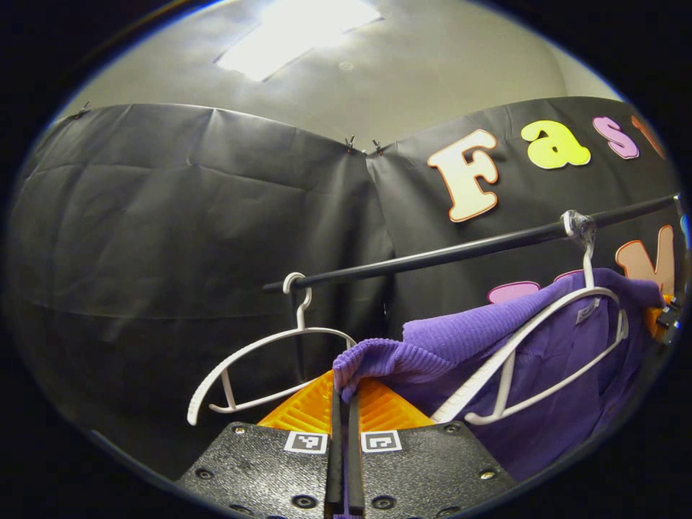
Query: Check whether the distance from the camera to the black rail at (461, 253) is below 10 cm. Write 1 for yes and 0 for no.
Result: 0
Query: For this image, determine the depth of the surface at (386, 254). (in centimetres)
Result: The z-distance from the camera to the surface at (386, 254) is 77.9 cm.
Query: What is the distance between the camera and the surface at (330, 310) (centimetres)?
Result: The z-distance from the camera to the surface at (330, 310) is 57.1 cm.
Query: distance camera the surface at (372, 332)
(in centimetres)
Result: From the lens, the surface at (372, 332) is about 65.8 cm away.
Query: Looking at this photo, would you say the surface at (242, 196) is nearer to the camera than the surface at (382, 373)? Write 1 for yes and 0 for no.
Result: 0
